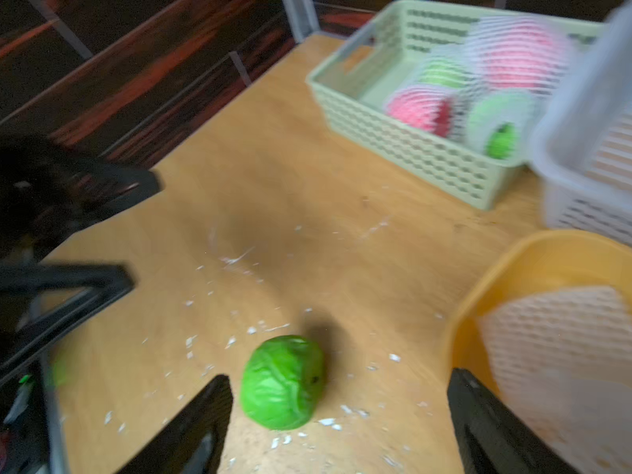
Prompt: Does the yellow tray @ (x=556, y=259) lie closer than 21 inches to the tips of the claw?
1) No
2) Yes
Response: 2)

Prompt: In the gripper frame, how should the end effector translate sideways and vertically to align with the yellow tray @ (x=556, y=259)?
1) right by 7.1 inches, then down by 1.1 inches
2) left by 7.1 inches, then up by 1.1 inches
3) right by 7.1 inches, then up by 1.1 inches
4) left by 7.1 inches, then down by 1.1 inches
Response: 1)

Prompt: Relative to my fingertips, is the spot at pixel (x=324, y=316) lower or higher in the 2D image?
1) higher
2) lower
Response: 1)

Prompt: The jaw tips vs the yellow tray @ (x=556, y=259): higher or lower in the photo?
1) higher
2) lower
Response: 2)

